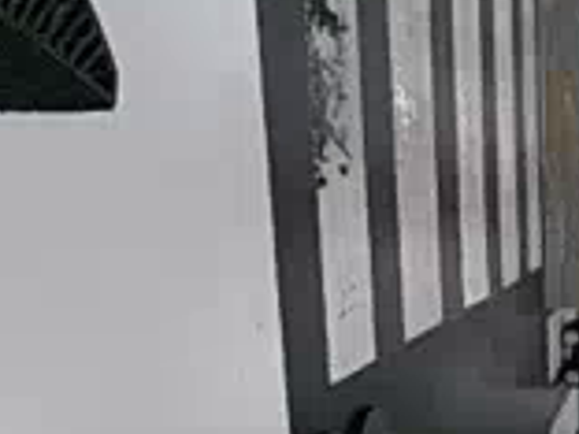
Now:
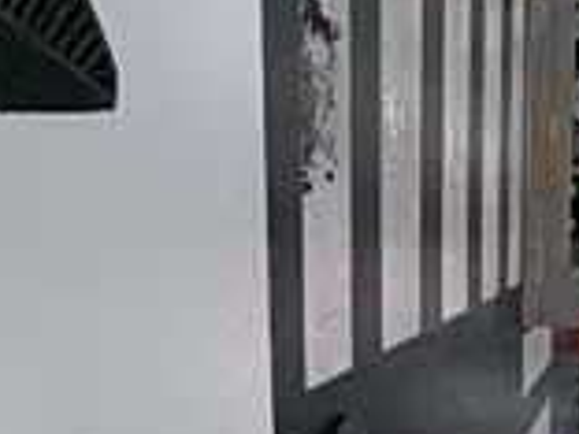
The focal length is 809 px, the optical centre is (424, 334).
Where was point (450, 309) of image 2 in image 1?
[472, 296]
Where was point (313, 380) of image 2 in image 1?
[337, 373]
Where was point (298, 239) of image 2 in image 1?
[313, 234]
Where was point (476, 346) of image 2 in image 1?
[500, 332]
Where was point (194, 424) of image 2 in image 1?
[207, 431]
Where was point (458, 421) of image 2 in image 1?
[485, 407]
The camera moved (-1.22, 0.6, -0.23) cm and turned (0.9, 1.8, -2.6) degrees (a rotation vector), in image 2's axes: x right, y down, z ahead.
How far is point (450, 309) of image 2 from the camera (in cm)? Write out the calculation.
Same point in image 1: (472, 296)
Lens distortion: small
Without the rotation = (472, 296) rotated by (-0.9, -1.8, 2.6) degrees = (448, 310)
Disparity in x = 448 - 450 = -2 px, too small to triangulate
Depth ≈ 433.9 cm
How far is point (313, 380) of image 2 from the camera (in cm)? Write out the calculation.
Same point in image 1: (337, 373)
Lens distortion: small
Without the rotation = (337, 373) rotated by (-0.9, -1.8, 2.6) degrees = (309, 381)
Disparity in x = 309 - 313 = -4 px, too small to triangulate
Depth ≈ 261.3 cm
